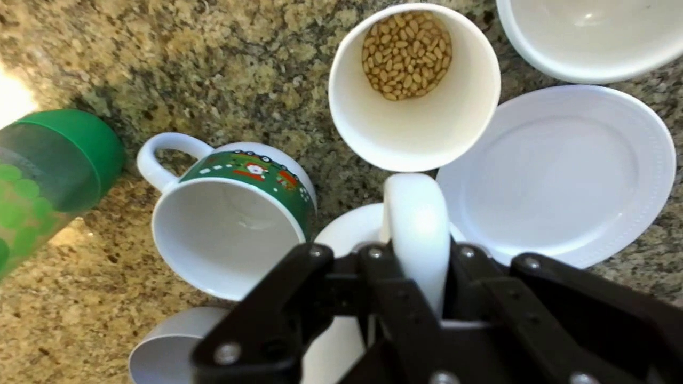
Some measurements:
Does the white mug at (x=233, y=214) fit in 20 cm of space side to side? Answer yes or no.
Yes.
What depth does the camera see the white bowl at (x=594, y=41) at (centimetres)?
Approximately 25.0 cm.
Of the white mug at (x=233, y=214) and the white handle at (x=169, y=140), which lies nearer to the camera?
The white handle.
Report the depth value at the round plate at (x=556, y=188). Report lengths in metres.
Approximately 0.336 m.
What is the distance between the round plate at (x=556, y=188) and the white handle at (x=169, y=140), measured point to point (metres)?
Approximately 0.322 m.
